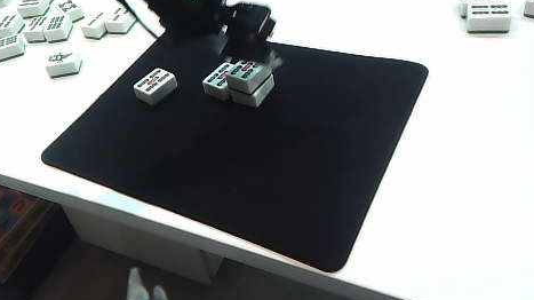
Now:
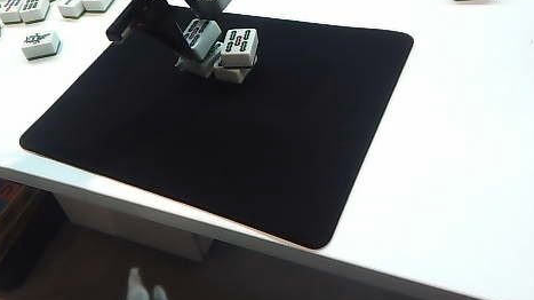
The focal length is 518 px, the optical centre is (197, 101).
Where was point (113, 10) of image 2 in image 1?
[134, 32]
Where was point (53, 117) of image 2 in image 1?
[73, 134]
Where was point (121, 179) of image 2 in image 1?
[139, 196]
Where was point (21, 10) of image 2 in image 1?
[45, 30]
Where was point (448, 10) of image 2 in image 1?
[463, 42]
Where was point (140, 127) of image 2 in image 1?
[158, 147]
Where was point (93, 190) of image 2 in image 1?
[111, 206]
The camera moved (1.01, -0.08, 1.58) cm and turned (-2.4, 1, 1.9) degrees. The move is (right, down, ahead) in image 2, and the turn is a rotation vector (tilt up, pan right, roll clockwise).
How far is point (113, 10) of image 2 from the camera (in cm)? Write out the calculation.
Same point in image 1: (134, 32)
Lens distortion: small
Corrected for the turn = (134, 32) rotated by (2.4, -1, -1.9) degrees = (122, 12)
Shift in x = 122 - 113 = 9 px, too small to triangulate
Estimated depth ≈ 76.3 cm
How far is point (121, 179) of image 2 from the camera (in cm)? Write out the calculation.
Same point in image 1: (139, 196)
Lens distortion: small
Corrected for the turn = (139, 196) rotated by (2.4, -1, -1.9) degrees = (133, 176)
Shift in x = 133 - 121 = 12 px
Pixels from centre = 133 - 197 = -64 px
Depth = (focal length * move right - pixels from centre * move ahead) / shift = (518 * 1.01 - (-64) * 1.58) / 12 = (523.18 - (-101.12)) / 12 = 624.3 / 12 = 52.0 cm
